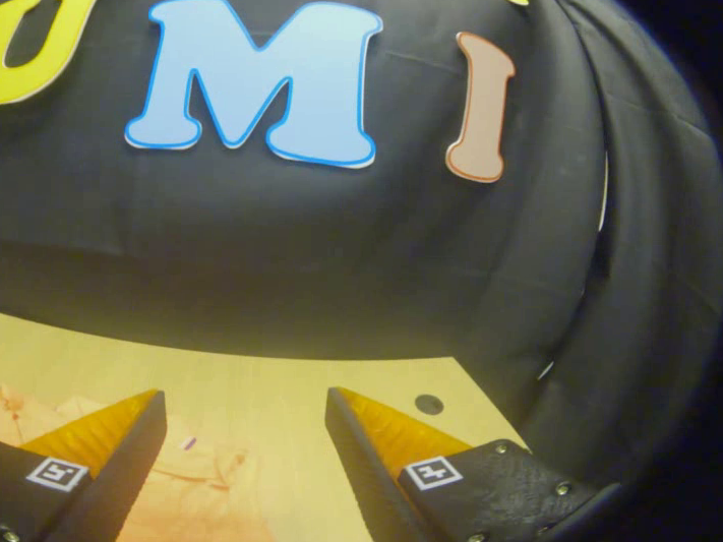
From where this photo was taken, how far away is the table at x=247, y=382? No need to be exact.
Estimated at 43 cm.
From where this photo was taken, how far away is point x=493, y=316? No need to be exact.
Estimated at 64 cm.
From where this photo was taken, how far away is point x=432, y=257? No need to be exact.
Estimated at 55 cm.
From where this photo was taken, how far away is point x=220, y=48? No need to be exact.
Estimated at 32 cm.
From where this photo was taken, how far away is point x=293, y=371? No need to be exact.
Estimated at 49 cm.
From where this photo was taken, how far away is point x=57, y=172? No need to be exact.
Estimated at 28 cm.
